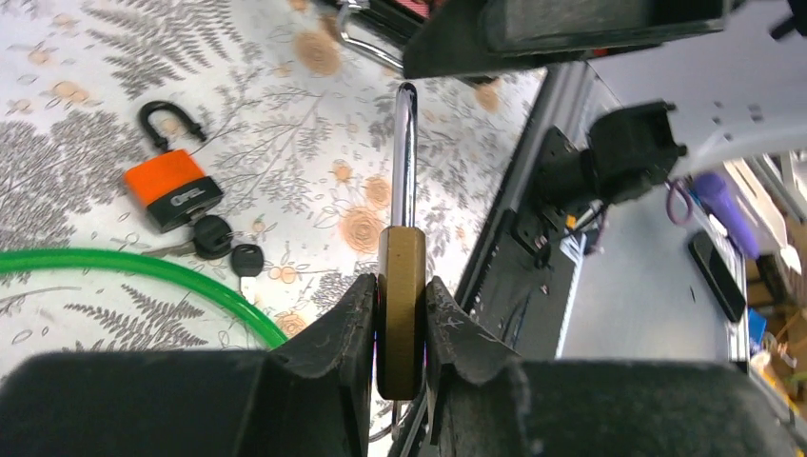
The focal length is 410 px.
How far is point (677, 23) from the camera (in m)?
0.13
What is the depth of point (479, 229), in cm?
43.3
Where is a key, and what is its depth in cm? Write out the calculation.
Location: (247, 254)
Opposite edges: (247, 245), (247, 301)
Size in pixels = 301 − 245 = 56 px
Physical size ≈ 3.9 cm
Depth = focal length × physical size ÷ size in pixels = 410 × 3.9 ÷ 56 = 28.6 cm
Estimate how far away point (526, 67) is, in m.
0.22
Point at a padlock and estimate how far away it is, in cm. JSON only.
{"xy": [175, 190], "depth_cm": 25.6}
